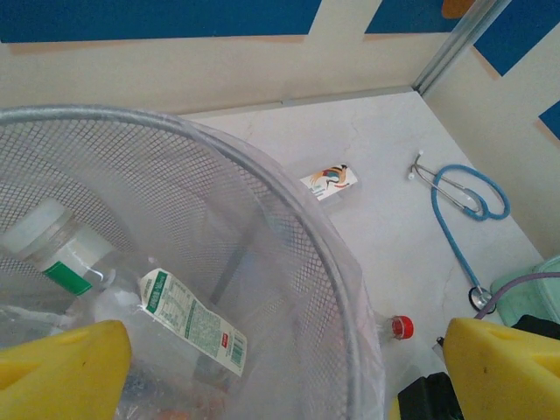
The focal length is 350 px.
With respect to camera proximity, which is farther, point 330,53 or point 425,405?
point 330,53

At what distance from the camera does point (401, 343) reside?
486 mm

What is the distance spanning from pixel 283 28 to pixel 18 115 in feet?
1.443

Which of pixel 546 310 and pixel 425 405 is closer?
pixel 425 405

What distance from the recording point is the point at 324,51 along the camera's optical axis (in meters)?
0.617

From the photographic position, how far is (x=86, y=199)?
23.8 centimetres

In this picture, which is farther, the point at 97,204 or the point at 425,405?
the point at 425,405

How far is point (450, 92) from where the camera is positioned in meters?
0.810

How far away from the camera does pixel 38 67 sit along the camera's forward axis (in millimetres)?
419

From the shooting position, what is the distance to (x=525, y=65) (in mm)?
670

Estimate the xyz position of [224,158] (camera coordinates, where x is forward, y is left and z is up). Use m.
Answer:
(0.208, 0.034, 0.031)

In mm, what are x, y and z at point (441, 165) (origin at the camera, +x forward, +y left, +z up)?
(707, -332, 90)

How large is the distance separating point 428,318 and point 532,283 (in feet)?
0.551

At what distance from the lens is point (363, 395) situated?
15.3 centimetres

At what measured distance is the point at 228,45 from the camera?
0.516 m

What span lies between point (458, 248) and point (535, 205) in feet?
0.821

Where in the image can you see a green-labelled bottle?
(66,262)

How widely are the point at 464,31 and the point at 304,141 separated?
17.49 inches
